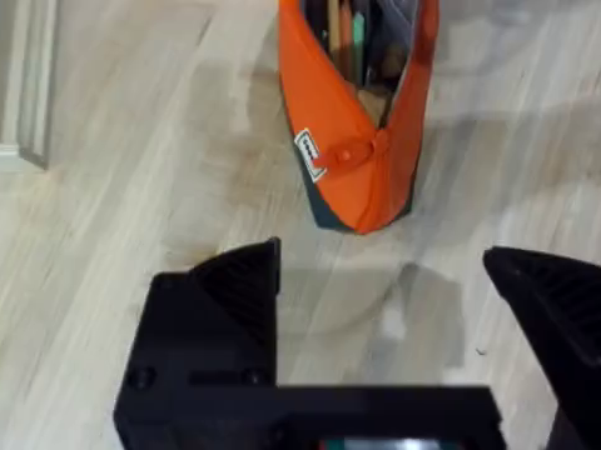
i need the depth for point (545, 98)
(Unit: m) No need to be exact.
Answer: 0.40
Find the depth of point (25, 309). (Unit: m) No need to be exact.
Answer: 0.35
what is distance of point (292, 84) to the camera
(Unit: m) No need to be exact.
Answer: 0.33
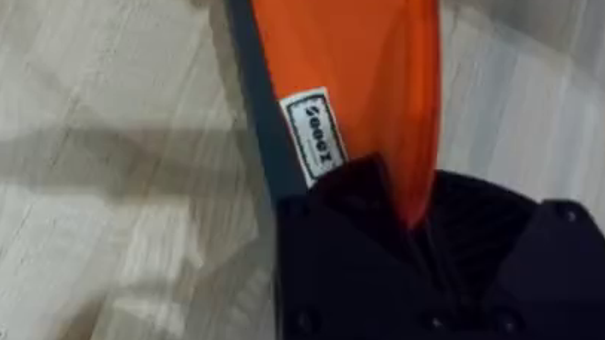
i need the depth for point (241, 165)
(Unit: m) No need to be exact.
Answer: 0.25
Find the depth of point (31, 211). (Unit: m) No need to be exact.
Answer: 0.23
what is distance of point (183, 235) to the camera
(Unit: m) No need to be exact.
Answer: 0.24
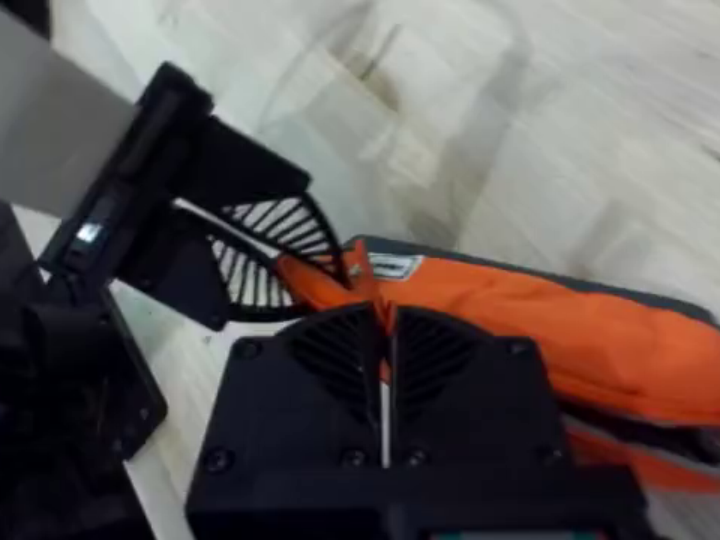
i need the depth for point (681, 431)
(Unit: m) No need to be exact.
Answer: 0.21
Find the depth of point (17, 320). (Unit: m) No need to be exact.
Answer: 0.41
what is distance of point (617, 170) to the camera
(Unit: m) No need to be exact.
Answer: 0.28
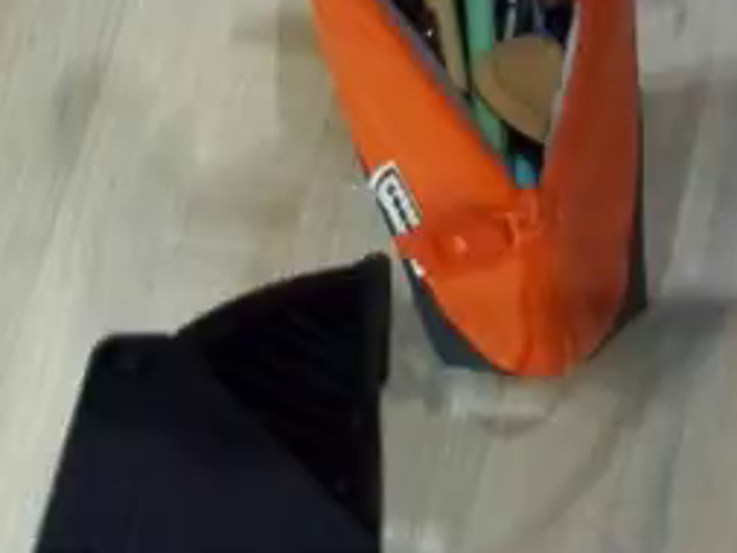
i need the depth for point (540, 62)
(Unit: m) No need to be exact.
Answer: 0.36
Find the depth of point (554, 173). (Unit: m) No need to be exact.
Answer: 0.30
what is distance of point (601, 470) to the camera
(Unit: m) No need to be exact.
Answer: 0.38
